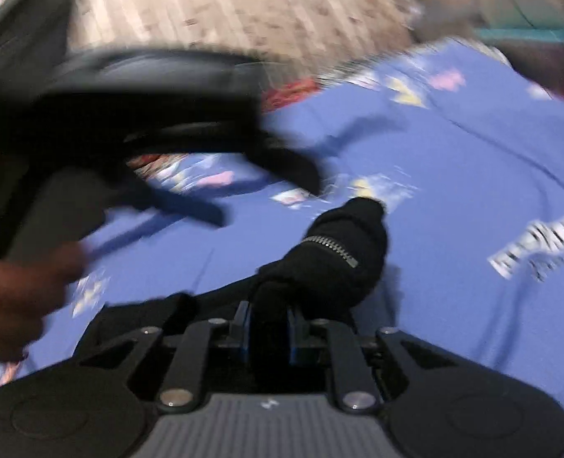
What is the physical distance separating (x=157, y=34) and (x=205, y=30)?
246 millimetres

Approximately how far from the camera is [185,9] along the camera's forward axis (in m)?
1.097

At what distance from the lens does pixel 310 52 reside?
4.017 feet

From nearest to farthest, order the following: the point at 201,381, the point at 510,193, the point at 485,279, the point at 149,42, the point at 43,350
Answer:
the point at 201,381 → the point at 485,279 → the point at 510,193 → the point at 43,350 → the point at 149,42

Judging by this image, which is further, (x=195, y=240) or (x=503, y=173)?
(x=195, y=240)

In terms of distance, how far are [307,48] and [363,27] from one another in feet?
0.935

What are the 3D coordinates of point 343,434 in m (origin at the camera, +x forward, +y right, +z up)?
(0.045, 0.011, -0.037)

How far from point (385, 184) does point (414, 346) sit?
0.370m

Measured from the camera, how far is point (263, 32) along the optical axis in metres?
1.176

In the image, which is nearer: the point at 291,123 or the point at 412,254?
the point at 412,254

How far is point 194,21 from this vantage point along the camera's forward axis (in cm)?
113.5

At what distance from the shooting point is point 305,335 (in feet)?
0.308

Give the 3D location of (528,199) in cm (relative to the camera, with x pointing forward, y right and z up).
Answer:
(24.5, 26.3, 3.2)

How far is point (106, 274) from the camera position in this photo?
59.6 centimetres

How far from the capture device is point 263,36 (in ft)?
3.890

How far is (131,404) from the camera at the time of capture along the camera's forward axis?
0.048 m

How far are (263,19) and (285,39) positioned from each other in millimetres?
140

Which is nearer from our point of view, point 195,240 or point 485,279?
point 485,279

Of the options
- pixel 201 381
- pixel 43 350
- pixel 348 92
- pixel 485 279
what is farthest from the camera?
pixel 348 92

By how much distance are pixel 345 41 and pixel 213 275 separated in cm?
125.9

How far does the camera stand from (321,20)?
1.130 meters

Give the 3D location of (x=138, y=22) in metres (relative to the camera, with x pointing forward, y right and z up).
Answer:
(1.111, -0.685, 1.012)

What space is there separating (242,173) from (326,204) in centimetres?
27.2
